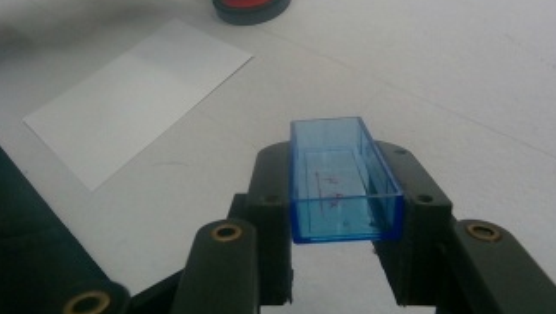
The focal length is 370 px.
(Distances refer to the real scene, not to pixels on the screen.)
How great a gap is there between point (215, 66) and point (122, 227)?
0.449 ft

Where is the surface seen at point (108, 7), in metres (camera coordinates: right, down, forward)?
(-0.164, -0.146, 0.369)

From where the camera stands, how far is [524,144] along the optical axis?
0.661ft

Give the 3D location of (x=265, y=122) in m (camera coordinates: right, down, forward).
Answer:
(-0.008, -0.023, 0.246)

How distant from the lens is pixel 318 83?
258 millimetres

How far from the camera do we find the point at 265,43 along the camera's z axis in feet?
0.964

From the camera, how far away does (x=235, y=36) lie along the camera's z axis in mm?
306

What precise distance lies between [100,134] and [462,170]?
0.236 meters

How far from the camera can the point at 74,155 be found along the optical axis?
0.850ft

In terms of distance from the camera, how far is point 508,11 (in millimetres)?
268

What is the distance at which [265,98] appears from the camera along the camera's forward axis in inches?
10.18

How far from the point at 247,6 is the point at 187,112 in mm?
110

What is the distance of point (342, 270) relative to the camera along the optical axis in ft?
0.593

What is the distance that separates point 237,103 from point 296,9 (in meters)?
0.113

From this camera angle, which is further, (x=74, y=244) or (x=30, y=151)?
(x=30, y=151)

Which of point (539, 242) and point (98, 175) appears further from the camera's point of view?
point (98, 175)

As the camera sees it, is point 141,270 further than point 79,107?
No

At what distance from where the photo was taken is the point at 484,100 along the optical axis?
224mm

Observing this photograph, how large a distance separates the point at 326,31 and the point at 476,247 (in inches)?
9.97

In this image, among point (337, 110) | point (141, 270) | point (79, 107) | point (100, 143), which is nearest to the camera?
point (141, 270)

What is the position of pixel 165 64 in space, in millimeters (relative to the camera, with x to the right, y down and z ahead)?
(-89, -74, 301)

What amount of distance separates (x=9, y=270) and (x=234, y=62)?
0.192m

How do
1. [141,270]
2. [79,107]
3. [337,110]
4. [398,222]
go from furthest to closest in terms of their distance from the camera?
[79,107], [337,110], [141,270], [398,222]
